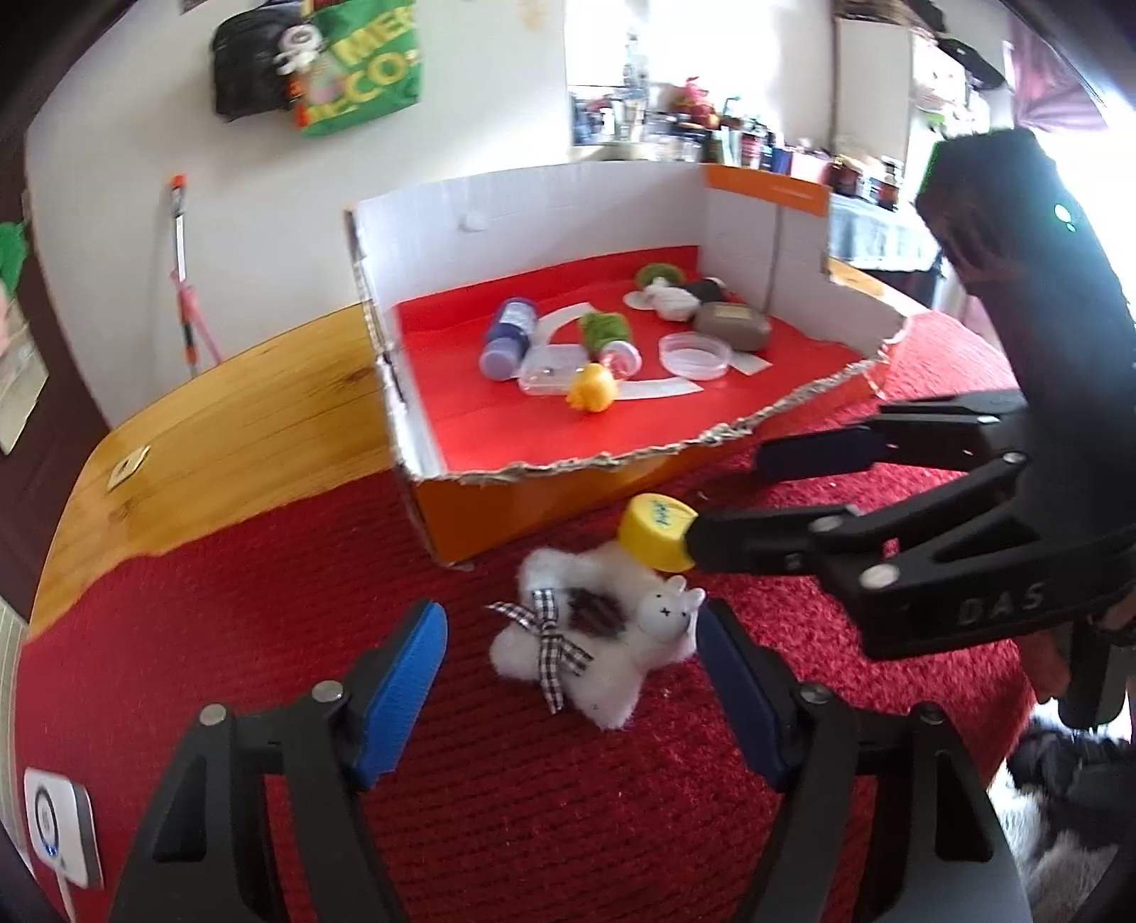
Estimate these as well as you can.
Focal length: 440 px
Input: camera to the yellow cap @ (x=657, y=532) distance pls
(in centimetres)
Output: 13.5 cm.
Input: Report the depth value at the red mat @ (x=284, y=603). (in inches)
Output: 5.7 in.
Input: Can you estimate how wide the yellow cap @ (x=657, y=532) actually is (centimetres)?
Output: 2.3 cm.
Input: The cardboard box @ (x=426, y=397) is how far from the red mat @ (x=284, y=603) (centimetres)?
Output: 13.3 cm.
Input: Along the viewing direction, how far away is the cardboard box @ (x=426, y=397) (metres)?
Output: 0.228 m.
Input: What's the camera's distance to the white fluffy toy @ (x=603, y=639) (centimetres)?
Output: 12.6 cm.
